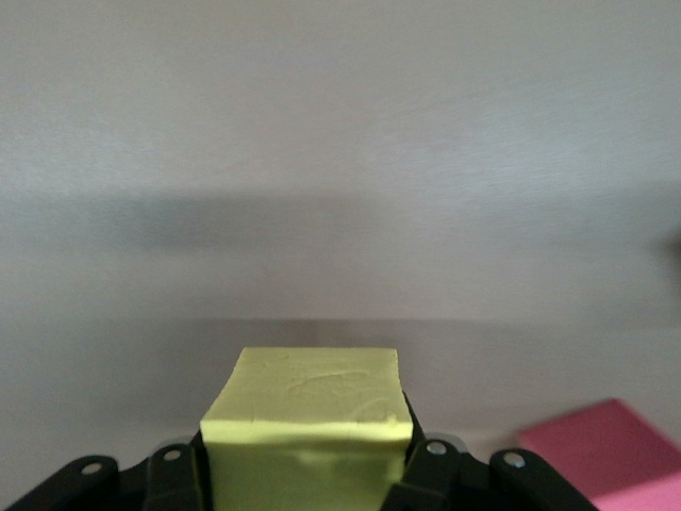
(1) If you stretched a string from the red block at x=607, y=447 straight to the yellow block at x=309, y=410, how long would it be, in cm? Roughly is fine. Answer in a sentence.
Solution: The estimated distance from the yellow block at x=309, y=410 to the red block at x=607, y=447 is 18cm.
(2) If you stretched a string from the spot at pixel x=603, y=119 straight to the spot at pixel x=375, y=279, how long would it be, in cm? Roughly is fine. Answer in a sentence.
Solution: The estimated distance from the spot at pixel x=375, y=279 to the spot at pixel x=603, y=119 is 14cm.
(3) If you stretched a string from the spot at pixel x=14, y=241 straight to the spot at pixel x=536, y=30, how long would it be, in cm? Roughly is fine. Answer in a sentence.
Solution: The estimated distance from the spot at pixel x=536, y=30 to the spot at pixel x=14, y=241 is 30cm.
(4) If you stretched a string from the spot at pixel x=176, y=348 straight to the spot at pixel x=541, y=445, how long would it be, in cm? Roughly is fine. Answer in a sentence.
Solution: The estimated distance from the spot at pixel x=541, y=445 to the spot at pixel x=176, y=348 is 21cm.
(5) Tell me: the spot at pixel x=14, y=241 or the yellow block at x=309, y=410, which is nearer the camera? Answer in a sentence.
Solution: Of the spot at pixel x=14, y=241 and the yellow block at x=309, y=410, the lower depth value goes to the yellow block at x=309, y=410.
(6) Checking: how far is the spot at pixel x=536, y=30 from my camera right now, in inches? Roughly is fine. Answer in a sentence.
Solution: Seen from the camera, the spot at pixel x=536, y=30 lies at a depth of 8in.
